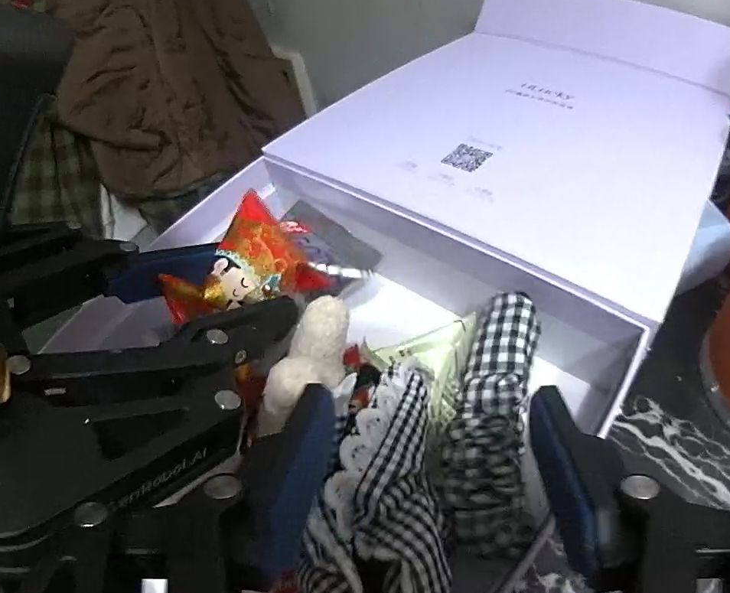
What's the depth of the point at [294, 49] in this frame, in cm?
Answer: 72.4
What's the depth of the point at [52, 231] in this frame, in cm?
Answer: 15.1
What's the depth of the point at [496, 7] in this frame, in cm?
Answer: 32.8
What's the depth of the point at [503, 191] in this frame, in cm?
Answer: 19.6
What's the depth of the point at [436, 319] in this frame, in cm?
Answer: 22.9
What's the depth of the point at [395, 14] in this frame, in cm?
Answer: 49.4
